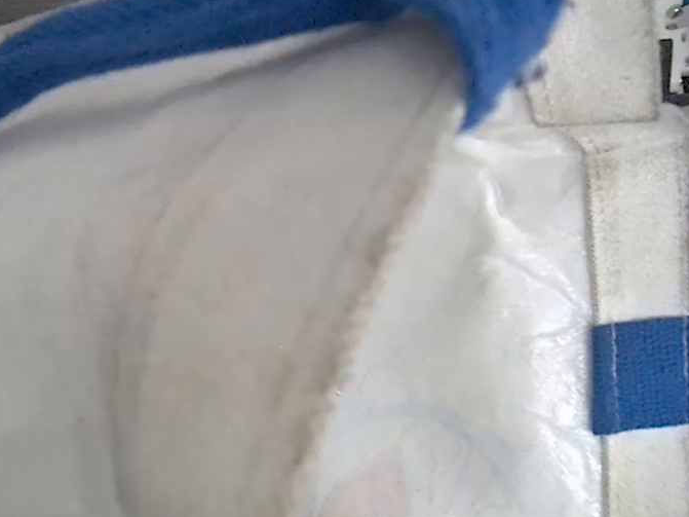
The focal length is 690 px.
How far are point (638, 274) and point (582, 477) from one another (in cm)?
6.7

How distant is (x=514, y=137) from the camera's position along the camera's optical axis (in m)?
0.24

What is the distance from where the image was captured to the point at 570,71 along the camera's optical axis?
23.2 centimetres

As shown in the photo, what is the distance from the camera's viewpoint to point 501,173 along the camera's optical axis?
24.5 centimetres

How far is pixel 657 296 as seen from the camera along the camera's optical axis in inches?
10.01

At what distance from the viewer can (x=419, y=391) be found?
10.55 inches

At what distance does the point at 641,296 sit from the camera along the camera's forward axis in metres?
0.25

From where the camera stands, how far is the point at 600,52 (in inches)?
9.02

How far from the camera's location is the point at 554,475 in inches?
10.36

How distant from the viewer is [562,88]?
235 mm

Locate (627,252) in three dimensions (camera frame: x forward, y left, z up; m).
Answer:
(0.251, -0.086, 0.000)

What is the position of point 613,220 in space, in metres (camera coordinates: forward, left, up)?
(0.248, -0.081, 0.010)

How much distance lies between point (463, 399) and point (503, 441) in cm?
1.9

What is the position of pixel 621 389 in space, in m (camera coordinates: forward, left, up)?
(0.257, -0.088, -0.042)
